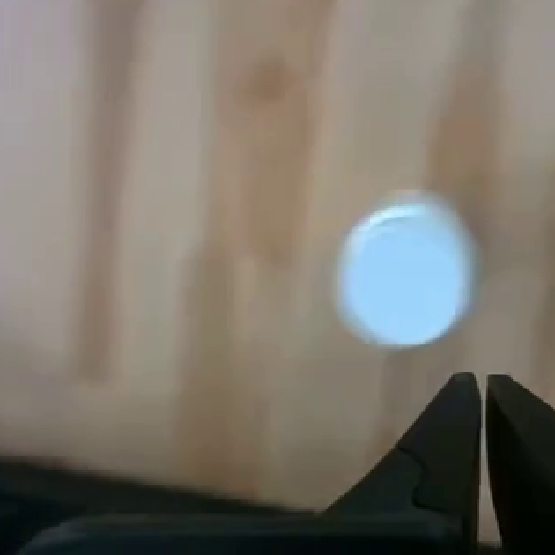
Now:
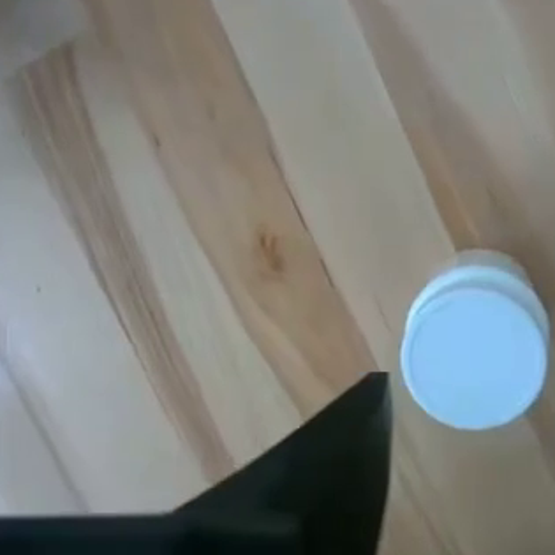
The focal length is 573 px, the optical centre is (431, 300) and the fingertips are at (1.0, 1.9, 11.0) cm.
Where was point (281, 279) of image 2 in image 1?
[267, 107]
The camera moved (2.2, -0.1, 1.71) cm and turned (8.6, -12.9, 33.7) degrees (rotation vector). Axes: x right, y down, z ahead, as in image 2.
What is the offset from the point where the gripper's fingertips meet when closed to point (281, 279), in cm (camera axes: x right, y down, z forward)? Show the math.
In image 1: (267, 107)
Lens distortion: small
Corrected for the turn = (267, 107) rotated by (-8.6, 12.9, -33.7) degrees = (347, 279)
Parallax in x = 347 − 281 = 66 px
Pixels from centre = 347 − 431 = -84 px
Depth = (focal length × move right − pixels from centre × move ahead) ÷ parallax = (573 × 2.2 − (-84) × 1.71) ÷ 66 = (1260.6 − (-143.64)) ÷ 66 = 1404.24 ÷ 66 = 21.3 cm
Right of the camera = (x − centre x) × depth ÷ focal length = (281 − 431) × 21.3 ÷ 573 = -5.6 cm
Down from the camera = (y − centre y) × depth ÷ focal length = (279 − 300) × 21.3 ÷ 573 = -0.8 cm
Offset = (right, down, depth) − fingertips = (-5.6, -0.8, 21.3) − (1.0, 1.9, 11.0) = (-6.6, -2.7, 10.3) cm
Would the fingertips close on that exact spot? no
